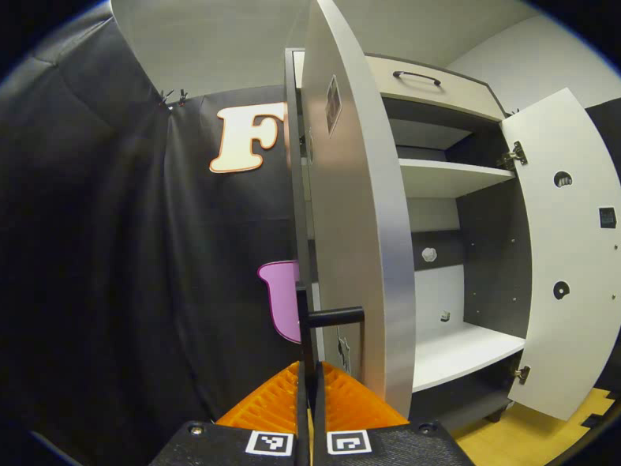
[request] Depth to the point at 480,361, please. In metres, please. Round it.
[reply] Approx. 0.37 m.
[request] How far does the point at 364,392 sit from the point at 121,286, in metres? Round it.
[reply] Approx. 0.60 m.
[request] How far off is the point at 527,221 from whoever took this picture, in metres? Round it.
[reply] Approx. 0.39 m.
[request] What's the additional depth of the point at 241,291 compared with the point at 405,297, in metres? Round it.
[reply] Approx. 0.58 m.
